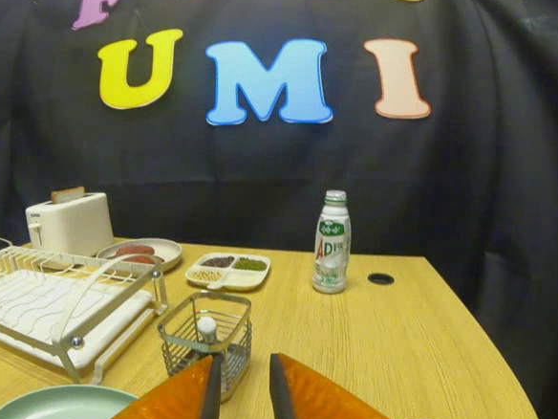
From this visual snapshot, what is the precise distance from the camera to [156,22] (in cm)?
76.8

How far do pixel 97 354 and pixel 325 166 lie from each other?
706 mm

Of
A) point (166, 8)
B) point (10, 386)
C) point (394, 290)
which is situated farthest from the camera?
point (166, 8)

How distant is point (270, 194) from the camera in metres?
0.837

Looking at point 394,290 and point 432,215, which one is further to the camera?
point 432,215

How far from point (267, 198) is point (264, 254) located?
0.198 m

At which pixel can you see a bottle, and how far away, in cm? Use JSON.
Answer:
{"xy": [332, 242], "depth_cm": 50.6}

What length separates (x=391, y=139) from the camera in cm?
79.1

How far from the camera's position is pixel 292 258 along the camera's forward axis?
70.1cm

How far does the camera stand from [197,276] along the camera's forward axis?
1.796ft

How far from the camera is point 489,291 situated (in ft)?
2.238

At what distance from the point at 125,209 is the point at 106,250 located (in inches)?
10.04

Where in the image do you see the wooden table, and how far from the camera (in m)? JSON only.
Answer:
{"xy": [389, 359], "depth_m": 0.322}

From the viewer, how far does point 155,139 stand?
0.829 meters

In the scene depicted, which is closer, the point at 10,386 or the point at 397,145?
the point at 10,386

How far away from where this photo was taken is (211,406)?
0.281 feet

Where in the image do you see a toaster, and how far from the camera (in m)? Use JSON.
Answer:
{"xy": [69, 223], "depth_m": 0.573}

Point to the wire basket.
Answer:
(205,340)

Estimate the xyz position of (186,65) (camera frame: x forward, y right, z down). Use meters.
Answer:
(0.788, -0.250, -0.484)

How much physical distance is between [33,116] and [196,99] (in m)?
0.646

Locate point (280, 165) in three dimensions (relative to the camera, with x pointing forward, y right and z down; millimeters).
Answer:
(822, 5, -135)

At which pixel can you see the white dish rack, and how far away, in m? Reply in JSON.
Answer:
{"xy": [40, 301], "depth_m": 0.378}
